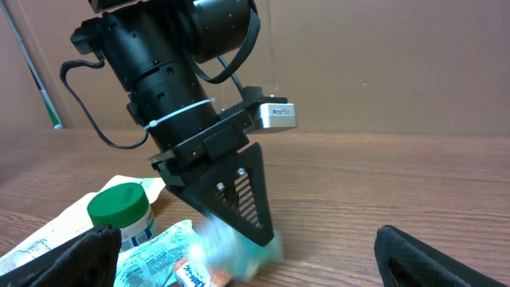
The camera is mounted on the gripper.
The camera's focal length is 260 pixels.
Question: I need to know whether the green-lidded jar is less than 60cm from the hand's fingertips. Write 1 for yes and 0 for no.
Answer: 1

